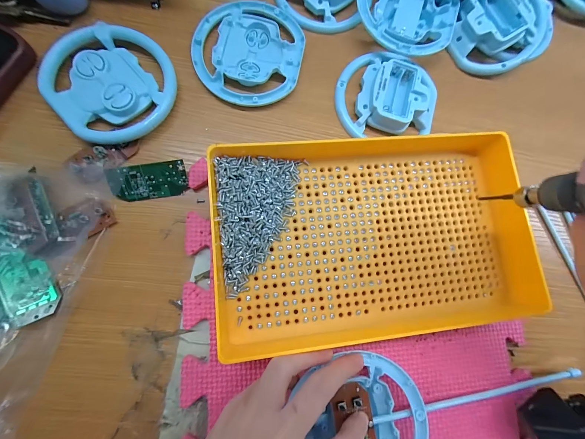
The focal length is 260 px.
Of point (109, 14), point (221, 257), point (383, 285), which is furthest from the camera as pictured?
point (109, 14)

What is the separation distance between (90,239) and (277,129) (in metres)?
0.180

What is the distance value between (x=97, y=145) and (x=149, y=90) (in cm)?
6.4

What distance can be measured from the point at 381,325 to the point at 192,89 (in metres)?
0.262

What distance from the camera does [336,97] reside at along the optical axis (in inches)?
9.72

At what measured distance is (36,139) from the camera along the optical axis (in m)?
0.222

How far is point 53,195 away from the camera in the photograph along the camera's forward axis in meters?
0.205

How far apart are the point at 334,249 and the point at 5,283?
0.791ft

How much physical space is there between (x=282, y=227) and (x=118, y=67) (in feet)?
0.649

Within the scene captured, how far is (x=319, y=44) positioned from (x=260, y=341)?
280 mm

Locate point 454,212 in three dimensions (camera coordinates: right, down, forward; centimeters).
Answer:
(14.4, -0.6, 22.7)

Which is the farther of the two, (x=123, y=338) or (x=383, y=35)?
(x=383, y=35)

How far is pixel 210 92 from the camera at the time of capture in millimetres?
235

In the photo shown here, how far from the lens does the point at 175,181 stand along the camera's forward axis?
216mm

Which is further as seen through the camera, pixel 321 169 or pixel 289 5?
pixel 289 5

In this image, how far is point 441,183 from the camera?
0.231m

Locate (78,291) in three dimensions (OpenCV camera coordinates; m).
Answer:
(-0.163, 0.055, 0.195)

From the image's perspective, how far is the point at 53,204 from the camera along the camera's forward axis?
206 millimetres

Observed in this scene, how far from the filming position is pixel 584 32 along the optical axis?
0.303m

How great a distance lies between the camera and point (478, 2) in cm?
25.1

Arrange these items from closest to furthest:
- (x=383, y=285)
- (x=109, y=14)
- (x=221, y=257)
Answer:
(x=221, y=257) → (x=383, y=285) → (x=109, y=14)

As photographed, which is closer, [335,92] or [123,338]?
[123,338]

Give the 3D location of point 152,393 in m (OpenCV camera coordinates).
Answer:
(-0.106, 0.132, 0.195)
